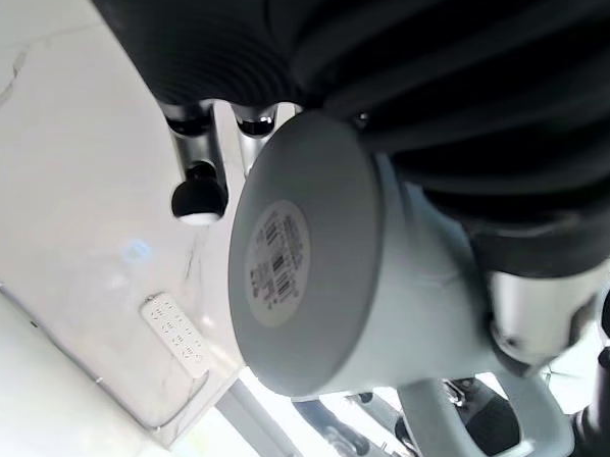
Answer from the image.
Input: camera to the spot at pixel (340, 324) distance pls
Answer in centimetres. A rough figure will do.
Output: I'd estimate 7 centimetres.
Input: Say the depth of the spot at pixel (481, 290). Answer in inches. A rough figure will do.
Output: I'd say 3 inches.
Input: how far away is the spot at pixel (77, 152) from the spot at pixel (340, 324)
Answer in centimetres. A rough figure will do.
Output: Somewhere around 73 centimetres.
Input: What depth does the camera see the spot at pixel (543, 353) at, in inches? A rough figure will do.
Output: 3 inches from the camera.
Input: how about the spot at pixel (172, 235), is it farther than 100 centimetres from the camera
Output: no
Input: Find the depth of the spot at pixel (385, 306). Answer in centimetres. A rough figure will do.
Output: Depth: 6 centimetres.
